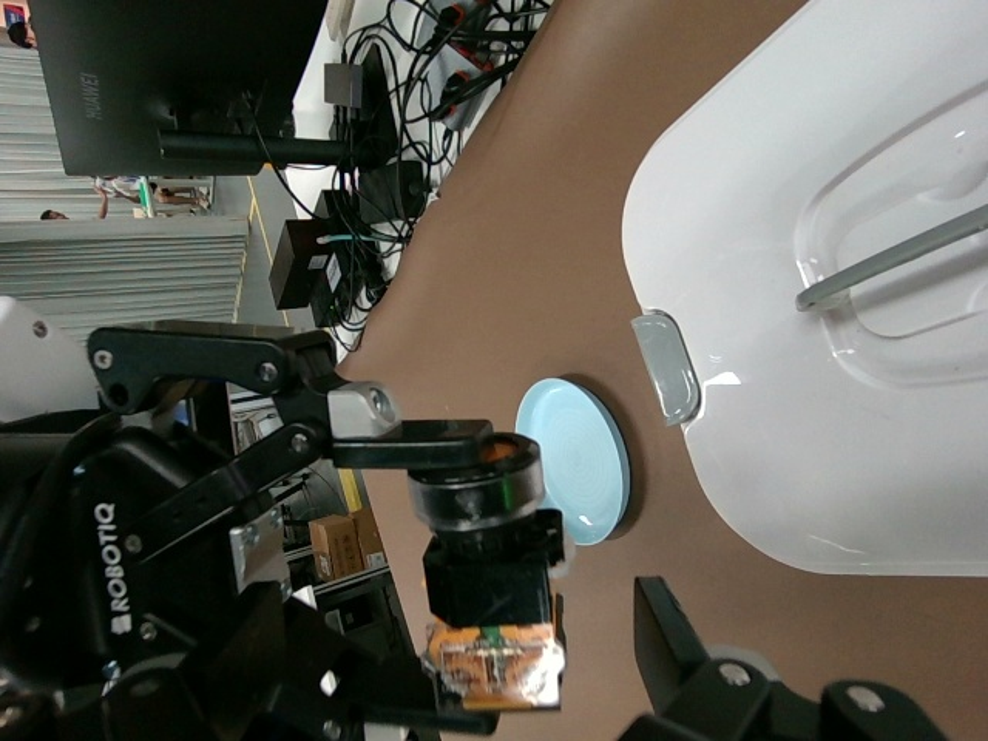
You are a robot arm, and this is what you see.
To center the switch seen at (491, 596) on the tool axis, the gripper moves 0.01 m right and 0.01 m down.
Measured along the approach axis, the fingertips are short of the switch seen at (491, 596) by 0.01 m.
